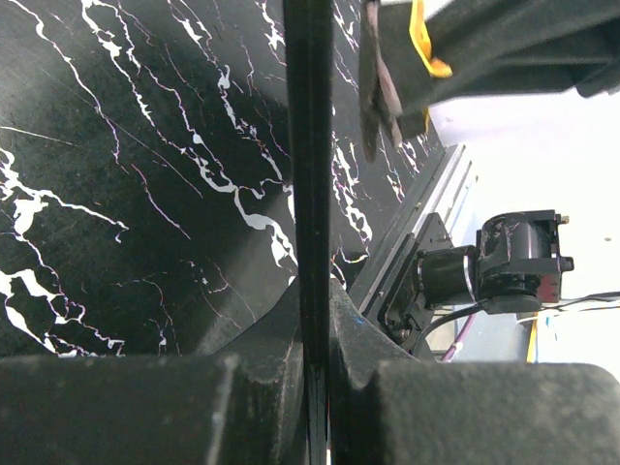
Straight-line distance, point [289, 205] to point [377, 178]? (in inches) Close to 5.9 inches.
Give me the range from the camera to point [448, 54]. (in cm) I'd estimate 14.0 centimeters.
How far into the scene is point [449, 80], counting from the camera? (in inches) 5.5 inches or so.
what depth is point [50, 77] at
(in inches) It's roughly 8.5 inches from the lens.
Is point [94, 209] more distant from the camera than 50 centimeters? Nope.
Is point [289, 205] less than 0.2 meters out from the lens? Nope.
